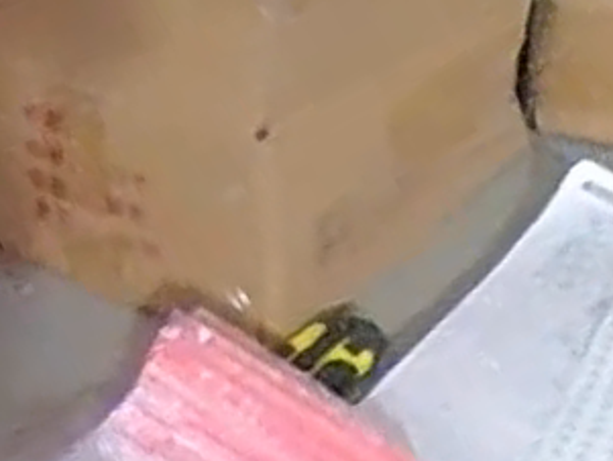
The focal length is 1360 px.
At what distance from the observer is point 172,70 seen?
2.260 ft

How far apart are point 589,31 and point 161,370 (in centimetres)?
43.0

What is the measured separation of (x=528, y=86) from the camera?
3.092ft

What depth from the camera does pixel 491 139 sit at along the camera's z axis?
916 mm

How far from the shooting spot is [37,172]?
763 mm

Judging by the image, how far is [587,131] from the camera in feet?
3.08

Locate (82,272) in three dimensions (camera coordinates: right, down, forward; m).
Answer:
(-0.126, 0.023, 0.770)

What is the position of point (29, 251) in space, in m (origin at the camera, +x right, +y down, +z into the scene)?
(-0.159, 0.012, 0.790)

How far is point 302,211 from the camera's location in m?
0.71

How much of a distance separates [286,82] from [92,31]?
0.12m

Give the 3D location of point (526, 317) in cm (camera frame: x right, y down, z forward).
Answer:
(12.0, 4.7, 74.0)

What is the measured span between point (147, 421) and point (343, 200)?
0.547 ft

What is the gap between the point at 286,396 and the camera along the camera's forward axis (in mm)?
613

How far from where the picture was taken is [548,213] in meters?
0.82

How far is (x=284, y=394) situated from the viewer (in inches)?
24.17

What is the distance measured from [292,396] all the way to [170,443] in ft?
0.19

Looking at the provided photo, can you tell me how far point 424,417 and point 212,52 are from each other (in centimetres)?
20.6
